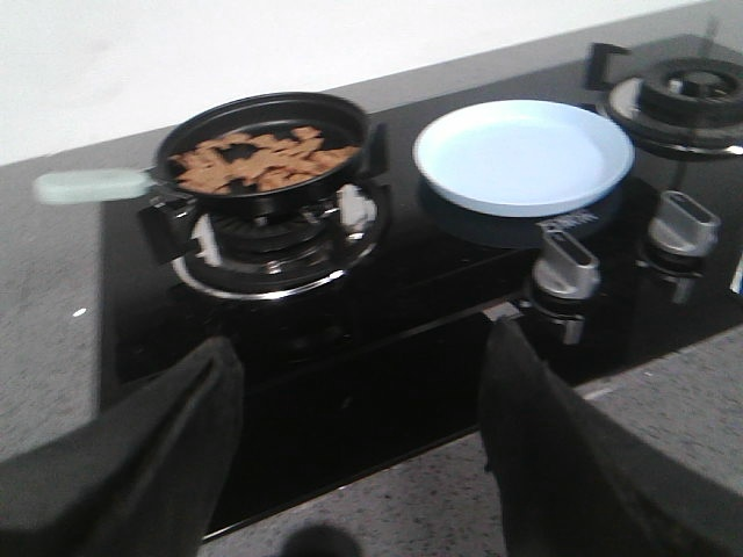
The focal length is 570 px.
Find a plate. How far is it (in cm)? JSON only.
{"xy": [502, 157], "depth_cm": 53.4}
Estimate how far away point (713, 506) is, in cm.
6.5
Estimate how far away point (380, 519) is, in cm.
29.5
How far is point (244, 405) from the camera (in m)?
0.35
